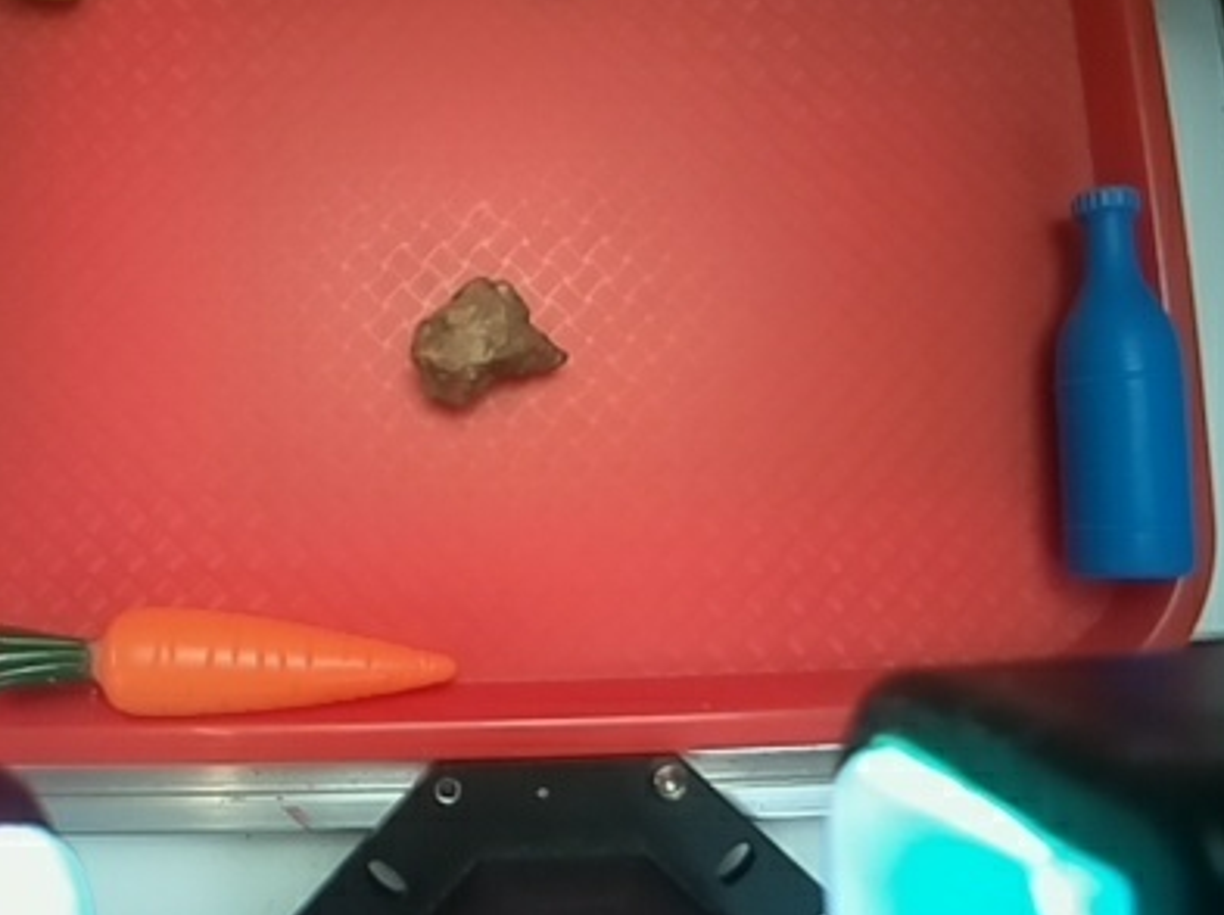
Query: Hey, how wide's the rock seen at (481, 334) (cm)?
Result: About 4 cm, judging by the image.
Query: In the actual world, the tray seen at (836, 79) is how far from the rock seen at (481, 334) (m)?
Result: It comes to 0.14 m.
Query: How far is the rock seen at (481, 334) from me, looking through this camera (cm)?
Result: Depth: 30 cm.
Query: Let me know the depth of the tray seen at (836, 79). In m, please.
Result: The camera is 0.32 m from the tray seen at (836, 79).
